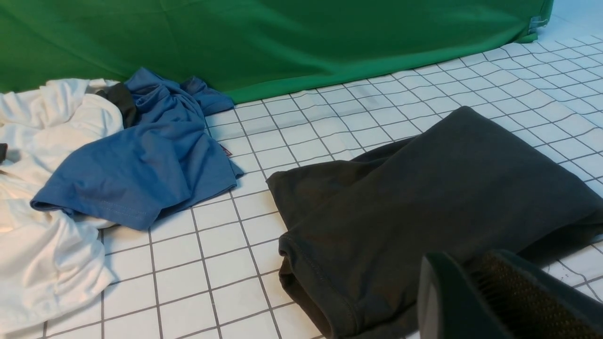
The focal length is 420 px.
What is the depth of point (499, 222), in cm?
39.5
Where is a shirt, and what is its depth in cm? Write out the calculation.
Pixel: (423, 189)
Opposite edges: (279, 276), (572, 173)
Size in pixels = √((572 − 279)² + (276 − 173)²) = 311 px
True size ≈ 32.3 cm
Depth = focal length × true size ÷ size in pixels = 420 × 32.3 ÷ 311 = 43.6 cm
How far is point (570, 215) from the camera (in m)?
0.402
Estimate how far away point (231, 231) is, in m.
0.462
